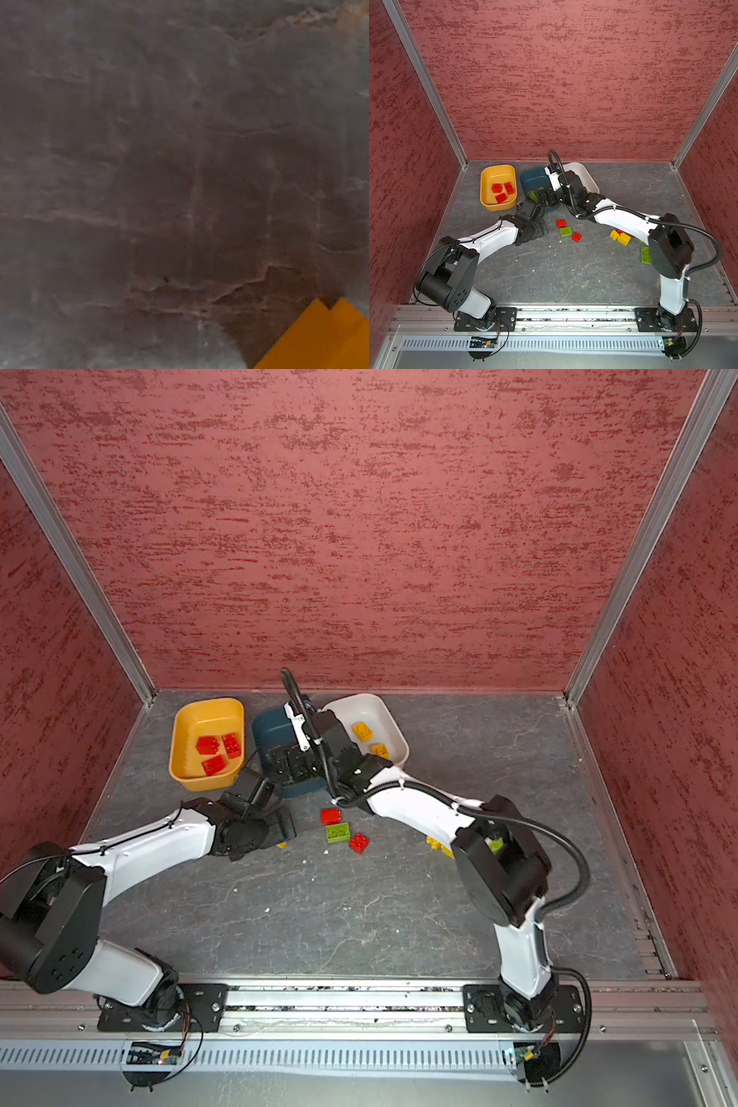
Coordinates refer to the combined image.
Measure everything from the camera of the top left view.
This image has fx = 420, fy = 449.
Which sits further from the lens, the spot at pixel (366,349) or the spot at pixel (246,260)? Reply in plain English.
Farther: the spot at pixel (246,260)
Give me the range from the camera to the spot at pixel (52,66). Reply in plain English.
4.7 inches or so.
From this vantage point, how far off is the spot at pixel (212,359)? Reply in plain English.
Roughly 4.8 inches from the viewpoint.
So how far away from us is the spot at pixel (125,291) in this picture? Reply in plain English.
4.8 inches from the camera.
